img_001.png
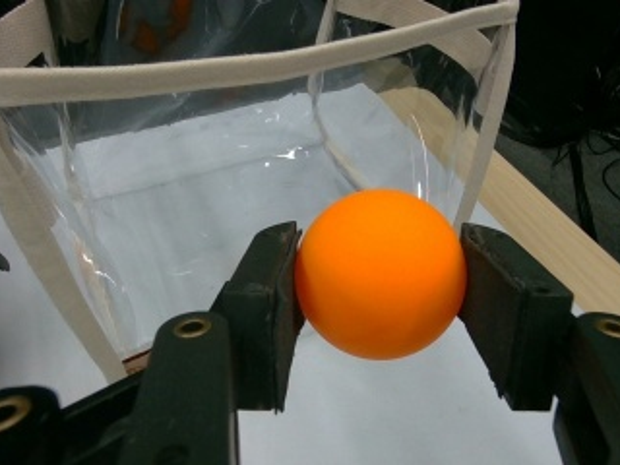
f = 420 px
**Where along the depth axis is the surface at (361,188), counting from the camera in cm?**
41.1 centimetres.

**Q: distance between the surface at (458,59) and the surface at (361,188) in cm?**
15.1 centimetres.

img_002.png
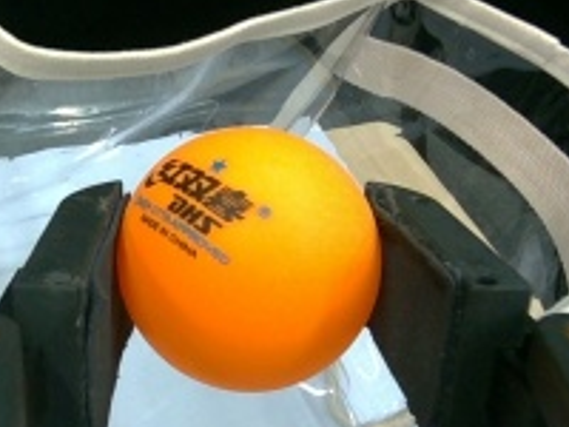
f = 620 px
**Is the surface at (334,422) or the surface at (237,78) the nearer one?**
The surface at (237,78).

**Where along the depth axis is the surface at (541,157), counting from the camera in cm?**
28.9 centimetres.

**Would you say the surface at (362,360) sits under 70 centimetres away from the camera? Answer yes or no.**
Yes.

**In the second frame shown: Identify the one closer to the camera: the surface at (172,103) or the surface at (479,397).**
The surface at (479,397).

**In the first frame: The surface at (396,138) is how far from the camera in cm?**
46.5 centimetres.

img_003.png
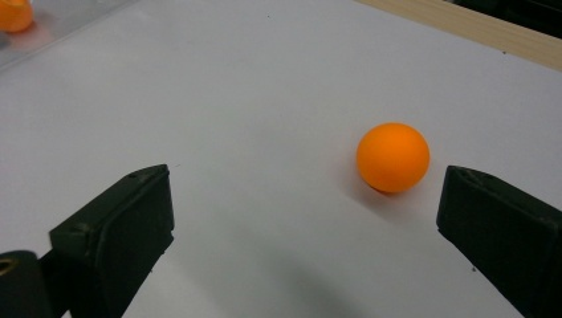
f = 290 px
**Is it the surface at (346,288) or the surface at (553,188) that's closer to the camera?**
The surface at (346,288).

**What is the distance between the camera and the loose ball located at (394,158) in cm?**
14.9 centimetres.

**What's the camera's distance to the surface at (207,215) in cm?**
16.9 centimetres.

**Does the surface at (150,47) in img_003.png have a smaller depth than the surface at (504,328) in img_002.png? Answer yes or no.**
No.

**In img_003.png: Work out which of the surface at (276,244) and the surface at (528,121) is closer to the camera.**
The surface at (276,244).

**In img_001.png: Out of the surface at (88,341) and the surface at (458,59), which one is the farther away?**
The surface at (458,59).

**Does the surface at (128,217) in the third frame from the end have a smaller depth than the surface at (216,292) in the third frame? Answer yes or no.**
No.

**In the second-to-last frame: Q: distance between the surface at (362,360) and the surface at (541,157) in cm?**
15.8 centimetres.

